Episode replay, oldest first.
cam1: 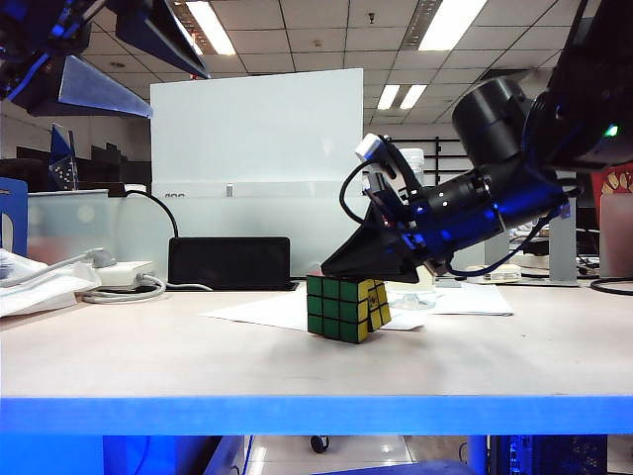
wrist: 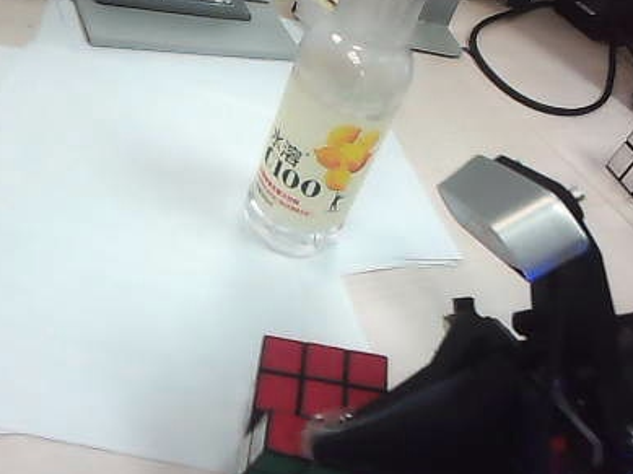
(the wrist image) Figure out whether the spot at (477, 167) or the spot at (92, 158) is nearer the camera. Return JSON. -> {"value": "spot at (477, 167)"}
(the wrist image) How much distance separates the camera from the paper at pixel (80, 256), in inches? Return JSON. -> {"value_in": 15.7}
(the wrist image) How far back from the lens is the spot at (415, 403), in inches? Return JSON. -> {"value_in": 10.7}
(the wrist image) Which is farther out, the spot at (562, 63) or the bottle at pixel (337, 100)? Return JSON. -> {"value": "spot at (562, 63)"}
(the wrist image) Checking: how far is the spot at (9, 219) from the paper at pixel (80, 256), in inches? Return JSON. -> {"value_in": 1.8}
